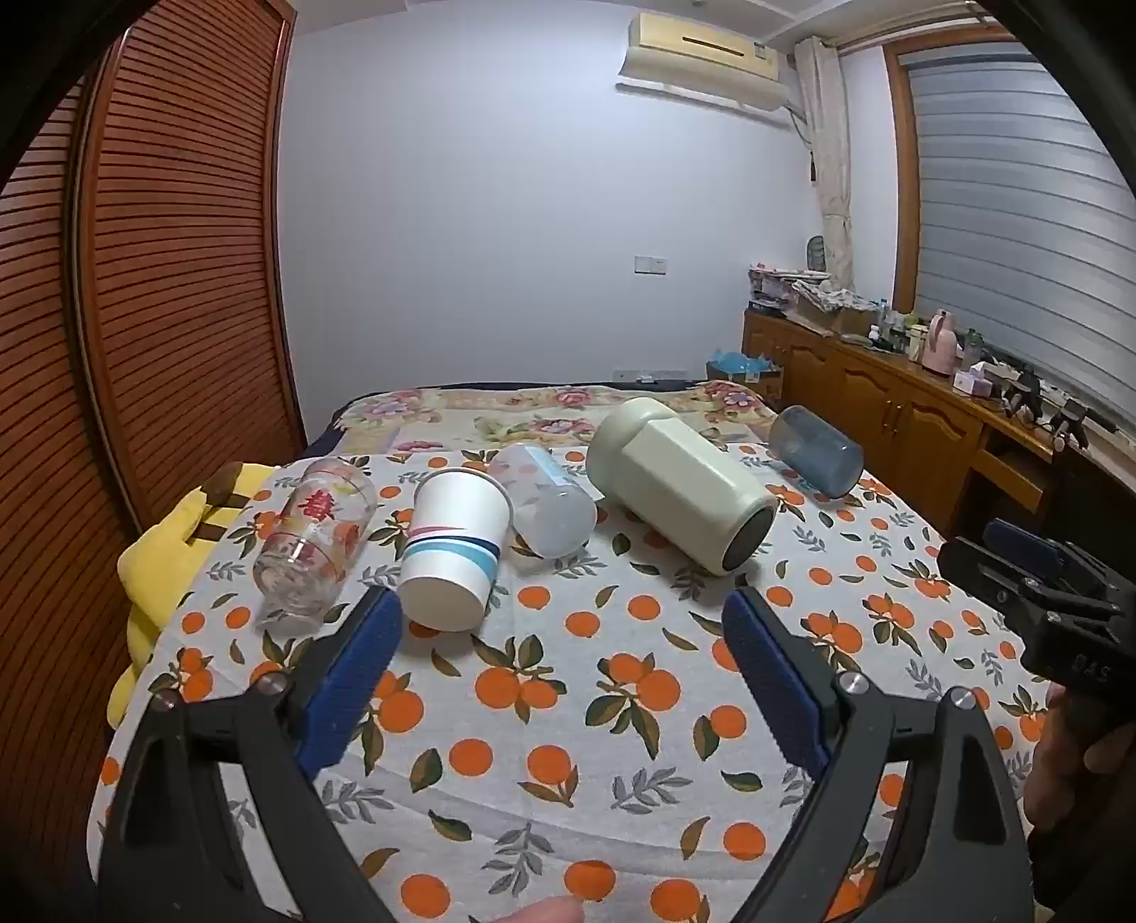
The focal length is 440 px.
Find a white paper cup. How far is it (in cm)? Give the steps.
Location: (459, 524)
Endpoints: (408, 540), (499, 558)
Apparent size = sqrt((499 - 408)**2 + (558 - 540)**2) = 93 px
Physical size ~ 5.4 cm
Distance = focal length * physical size / apparent size = 440 * 5.4 / 93 = 25.5 cm
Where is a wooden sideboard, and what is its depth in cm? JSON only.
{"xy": [901, 427], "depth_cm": 120.1}
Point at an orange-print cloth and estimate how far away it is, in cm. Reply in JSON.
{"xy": [589, 745], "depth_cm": 17.9}
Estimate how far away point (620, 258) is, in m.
1.980
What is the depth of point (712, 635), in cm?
24.3
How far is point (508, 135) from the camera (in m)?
1.598
